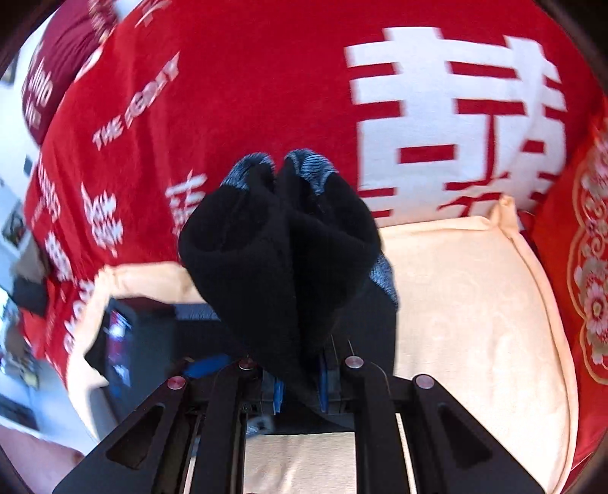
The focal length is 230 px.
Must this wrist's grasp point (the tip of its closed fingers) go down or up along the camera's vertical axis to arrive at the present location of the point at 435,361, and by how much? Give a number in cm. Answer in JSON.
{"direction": "down", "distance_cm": 7.4}

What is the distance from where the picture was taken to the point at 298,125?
22.9cm

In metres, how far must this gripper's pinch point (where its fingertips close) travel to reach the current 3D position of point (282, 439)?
0.172

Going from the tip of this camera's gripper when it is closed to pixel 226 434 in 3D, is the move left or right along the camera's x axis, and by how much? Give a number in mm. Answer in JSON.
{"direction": "left", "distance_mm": 20}

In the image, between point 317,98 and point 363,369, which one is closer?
point 363,369

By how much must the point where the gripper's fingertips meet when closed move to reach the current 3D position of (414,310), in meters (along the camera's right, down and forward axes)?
(0.136, 0.024, 0.120)

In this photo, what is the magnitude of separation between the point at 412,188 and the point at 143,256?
21.35 inches

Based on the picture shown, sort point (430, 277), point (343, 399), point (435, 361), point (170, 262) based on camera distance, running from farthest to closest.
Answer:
point (170, 262), point (430, 277), point (435, 361), point (343, 399)

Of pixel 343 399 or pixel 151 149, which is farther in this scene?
pixel 151 149

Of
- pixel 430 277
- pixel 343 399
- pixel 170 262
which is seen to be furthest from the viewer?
pixel 170 262

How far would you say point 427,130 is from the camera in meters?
0.199

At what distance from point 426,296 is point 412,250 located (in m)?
0.070

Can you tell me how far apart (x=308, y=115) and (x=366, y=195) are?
116 mm

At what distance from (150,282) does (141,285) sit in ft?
0.116

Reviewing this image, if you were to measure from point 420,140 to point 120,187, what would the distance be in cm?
51.0

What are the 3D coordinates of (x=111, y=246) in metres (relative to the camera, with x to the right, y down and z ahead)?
(-0.475, -0.031, 0.452)

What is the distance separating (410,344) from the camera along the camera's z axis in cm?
22.8

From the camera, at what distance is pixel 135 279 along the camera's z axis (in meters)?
0.478

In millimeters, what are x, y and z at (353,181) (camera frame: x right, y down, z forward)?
(63, -90, 256)

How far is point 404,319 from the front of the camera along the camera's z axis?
0.813 feet

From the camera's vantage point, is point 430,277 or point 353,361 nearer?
point 353,361

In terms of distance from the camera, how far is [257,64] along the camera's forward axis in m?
0.190

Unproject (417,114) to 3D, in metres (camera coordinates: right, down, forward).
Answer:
(0.126, -0.154, 0.191)

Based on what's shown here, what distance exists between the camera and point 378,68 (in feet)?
0.559

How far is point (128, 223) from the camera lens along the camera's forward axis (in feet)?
1.308

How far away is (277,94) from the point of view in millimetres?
210

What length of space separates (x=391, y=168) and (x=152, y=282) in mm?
511
